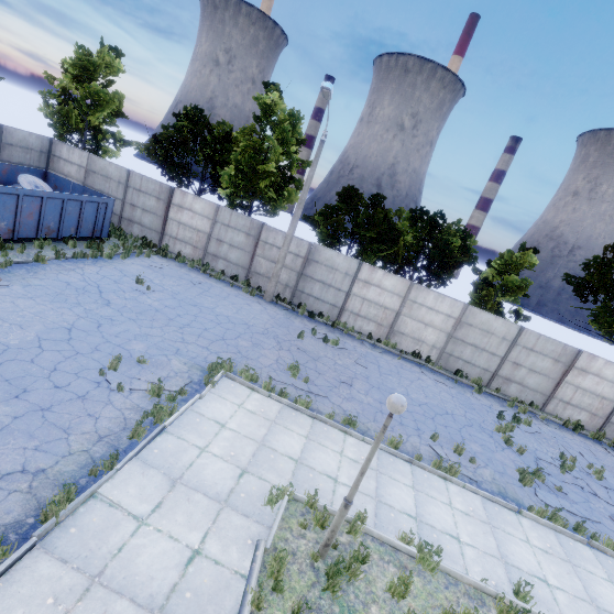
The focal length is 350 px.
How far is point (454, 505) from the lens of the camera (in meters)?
9.04

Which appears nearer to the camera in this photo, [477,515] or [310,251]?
[477,515]

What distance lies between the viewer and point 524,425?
15.7 m

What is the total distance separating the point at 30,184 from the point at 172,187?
6.48 meters

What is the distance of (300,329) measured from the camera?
55.6ft

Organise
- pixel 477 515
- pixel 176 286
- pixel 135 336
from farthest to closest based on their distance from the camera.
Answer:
pixel 176 286
pixel 135 336
pixel 477 515

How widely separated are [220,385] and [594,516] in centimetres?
1203

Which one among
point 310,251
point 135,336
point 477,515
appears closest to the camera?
point 477,515

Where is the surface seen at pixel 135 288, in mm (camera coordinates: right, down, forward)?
(-7030, -753, 14495)

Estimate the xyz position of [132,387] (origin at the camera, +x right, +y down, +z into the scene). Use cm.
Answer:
(-433, 200, 880)

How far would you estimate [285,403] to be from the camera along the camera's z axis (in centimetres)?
1050

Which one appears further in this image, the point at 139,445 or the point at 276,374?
the point at 276,374

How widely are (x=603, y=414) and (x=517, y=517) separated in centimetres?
1255

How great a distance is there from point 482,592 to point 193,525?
5751mm

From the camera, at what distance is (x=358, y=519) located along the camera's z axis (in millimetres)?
6959

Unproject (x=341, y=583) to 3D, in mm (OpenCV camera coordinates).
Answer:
(594, 4746, 6102)

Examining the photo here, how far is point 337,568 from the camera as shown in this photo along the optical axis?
5862mm

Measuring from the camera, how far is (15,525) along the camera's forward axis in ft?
17.0

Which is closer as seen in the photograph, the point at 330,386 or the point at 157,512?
the point at 157,512

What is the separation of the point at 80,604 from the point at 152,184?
66.0ft

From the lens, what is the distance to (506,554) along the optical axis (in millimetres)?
8117

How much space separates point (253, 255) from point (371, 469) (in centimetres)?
1383

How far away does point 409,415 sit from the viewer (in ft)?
41.8
